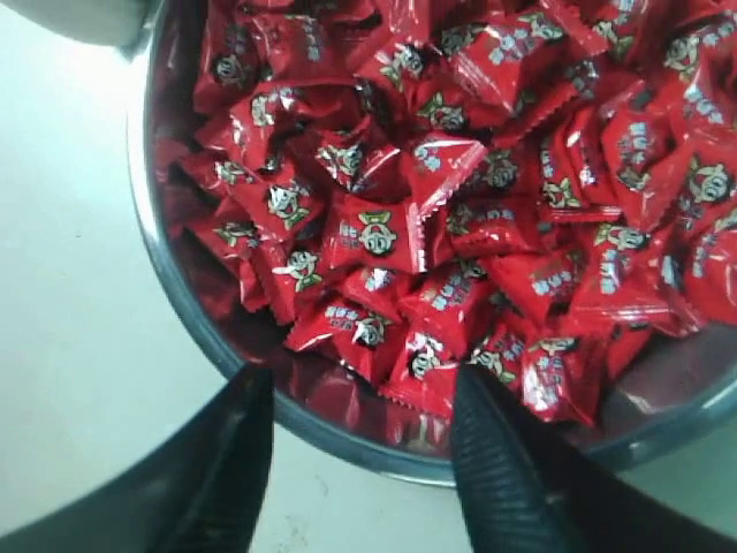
1. How much more forward travel do the fingers need to be level with the bowl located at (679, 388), in centimetres? Spell it out.
Four centimetres.
2. Is the bowl positioned to the left or right of the gripper in this frame?
Right.
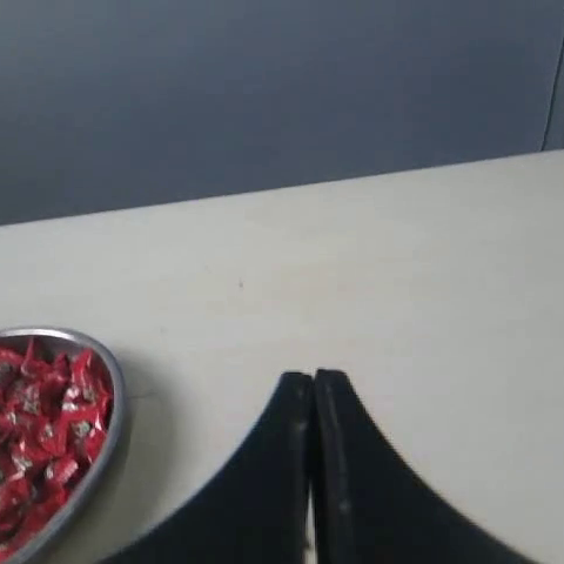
3. How much more forward travel do the fingers need to be level with the steel bowl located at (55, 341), in centimetres? Spell it out.
Thirty-two centimetres.
4. Is the steel bowl positioned to the left or right of the gripper in this frame?
Left.
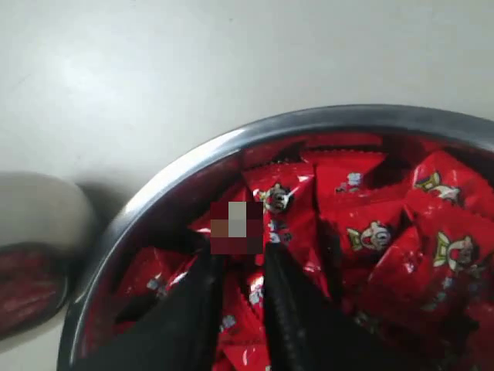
5. How much more forward travel do the fingers need to be level with the steel bowl located at (182, 189), in centimetres? Spell it out.
Three centimetres.
6. Is the steel bowl located at (182, 189) positioned to the left or right of the gripper in this frame?
Left.
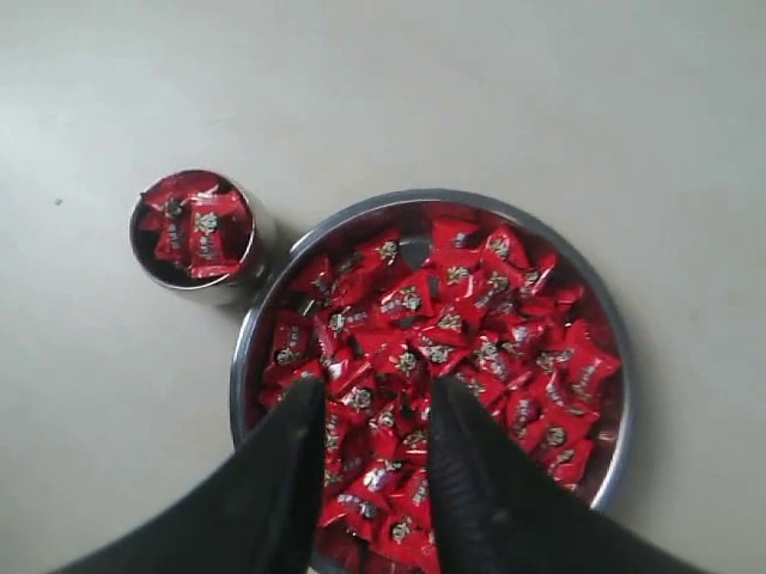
7. How much more forward travel do the fingers need to be level with the bowl located at (411, 209), in centimetres? Spell it out.
Twenty-five centimetres.
8. Is the bowl located at (411, 209) positioned to the left or right of the gripper in this frame?
Right.
